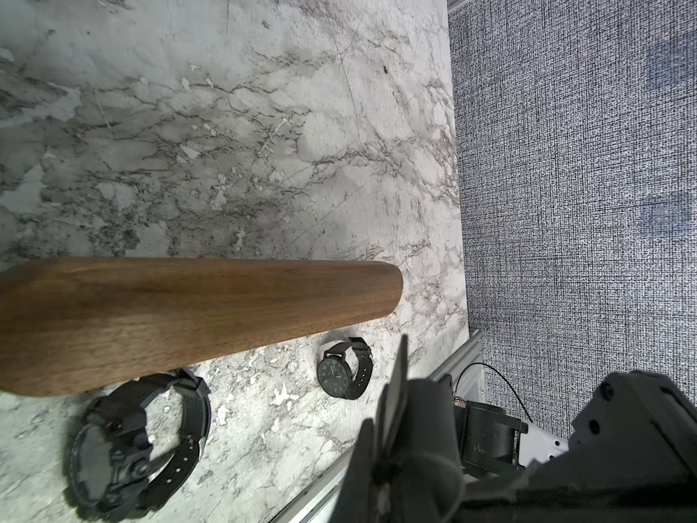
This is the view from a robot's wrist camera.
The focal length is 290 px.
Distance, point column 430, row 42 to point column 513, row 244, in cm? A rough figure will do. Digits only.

41

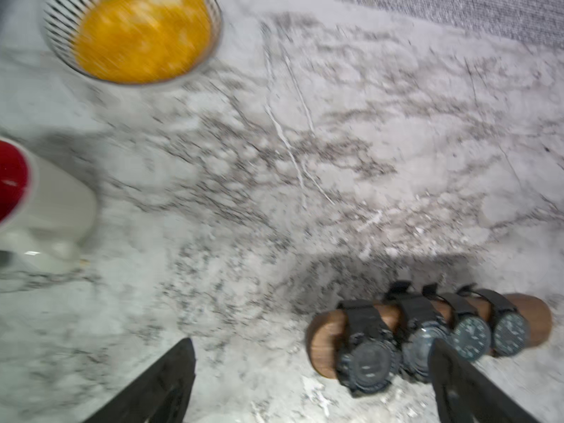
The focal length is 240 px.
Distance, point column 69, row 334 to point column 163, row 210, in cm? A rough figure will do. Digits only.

14

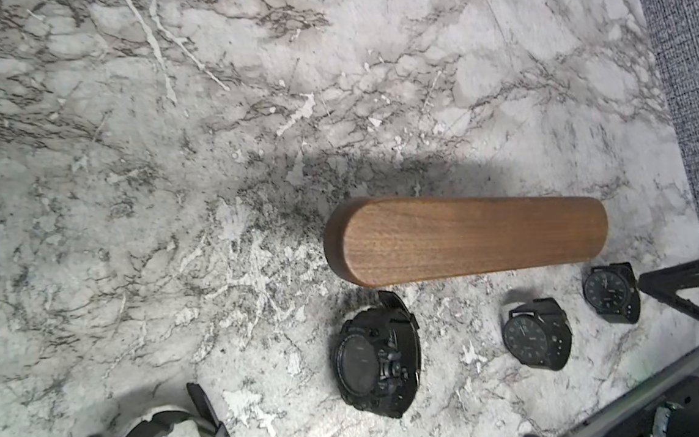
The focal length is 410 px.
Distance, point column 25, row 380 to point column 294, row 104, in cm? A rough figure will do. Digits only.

24

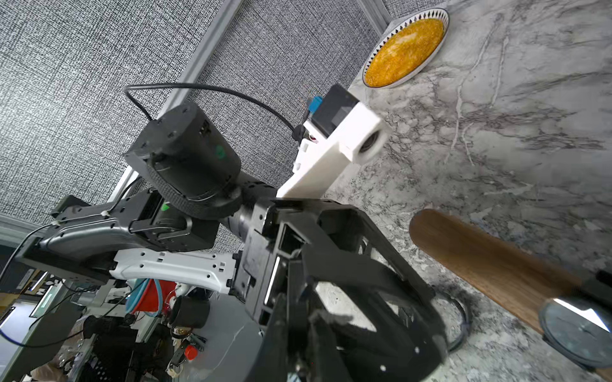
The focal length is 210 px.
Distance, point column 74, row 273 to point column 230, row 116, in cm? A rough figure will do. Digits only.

49

